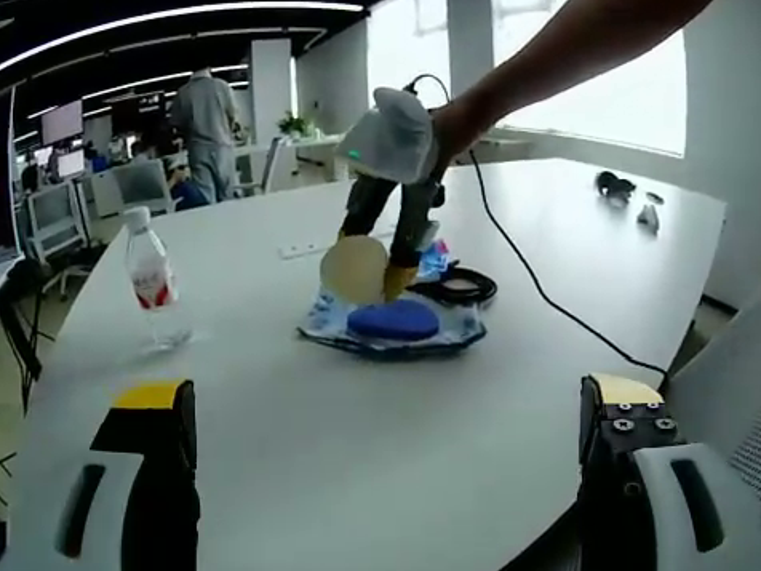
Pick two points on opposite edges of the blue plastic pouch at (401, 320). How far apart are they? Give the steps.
Real size ≈ 10.9 cm
Opposite edges: (347, 320), (438, 320)
Size in pixels = 438 - 347 = 91 px
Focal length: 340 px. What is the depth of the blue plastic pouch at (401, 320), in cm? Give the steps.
Depth = focal length · real size / size in pixels = 340 · 10.9 / 91 = 40.7 cm
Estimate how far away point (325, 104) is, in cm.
584.3
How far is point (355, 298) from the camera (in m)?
0.33
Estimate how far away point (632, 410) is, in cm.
6.9
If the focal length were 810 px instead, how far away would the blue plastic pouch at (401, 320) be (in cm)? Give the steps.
Depth = focal length · real size / size in pixels = 810 · 10.9 / 91 = 97.0 cm
